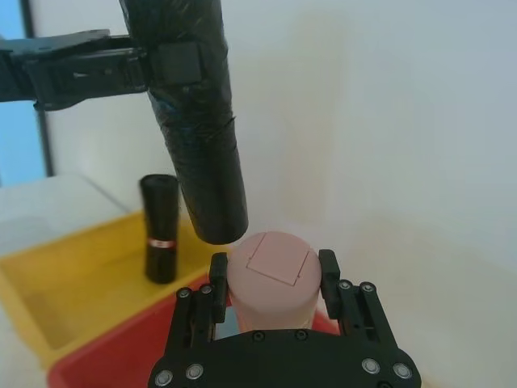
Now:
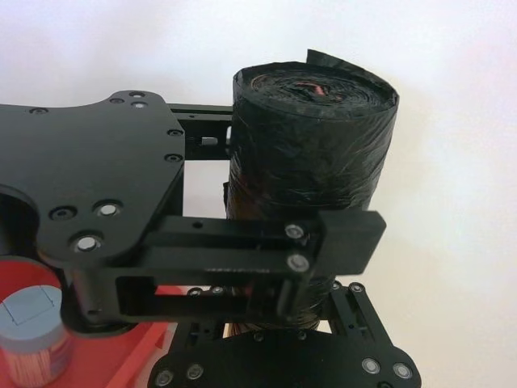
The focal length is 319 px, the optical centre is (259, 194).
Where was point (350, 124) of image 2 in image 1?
out of view
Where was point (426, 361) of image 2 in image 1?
out of view
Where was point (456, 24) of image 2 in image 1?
out of view
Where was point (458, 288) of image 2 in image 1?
out of view
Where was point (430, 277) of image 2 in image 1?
out of view
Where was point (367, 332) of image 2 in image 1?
on the gripper
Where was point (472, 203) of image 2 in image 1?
out of view
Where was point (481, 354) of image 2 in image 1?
out of view
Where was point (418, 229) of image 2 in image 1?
out of view
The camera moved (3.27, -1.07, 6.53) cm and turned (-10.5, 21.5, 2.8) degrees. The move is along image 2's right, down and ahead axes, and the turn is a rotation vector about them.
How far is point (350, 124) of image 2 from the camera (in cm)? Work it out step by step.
In image 1: out of view, so can't triangulate
Estimated depth ≈ 8.6 cm
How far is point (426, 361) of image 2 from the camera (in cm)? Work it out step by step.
In image 1: out of view, so can't triangulate
Estimated depth ≈ 27.0 cm
